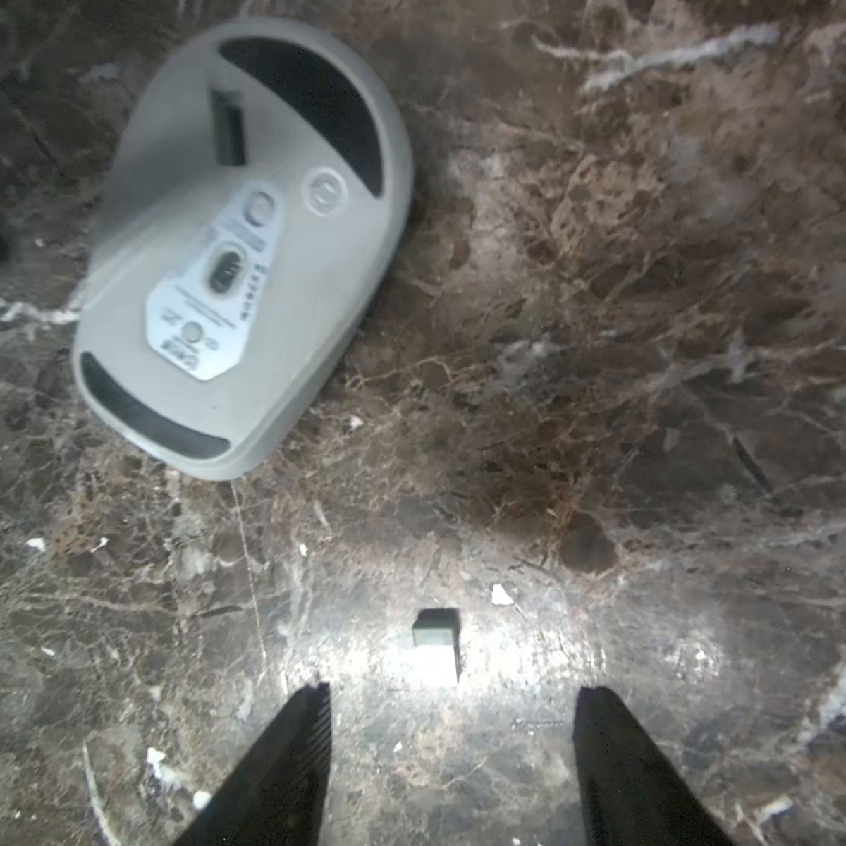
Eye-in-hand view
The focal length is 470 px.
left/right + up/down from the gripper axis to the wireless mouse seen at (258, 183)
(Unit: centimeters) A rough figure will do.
Left: 4 centimeters, then up: 9 centimeters
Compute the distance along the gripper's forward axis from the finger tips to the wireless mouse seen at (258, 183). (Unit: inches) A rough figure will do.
2 inches
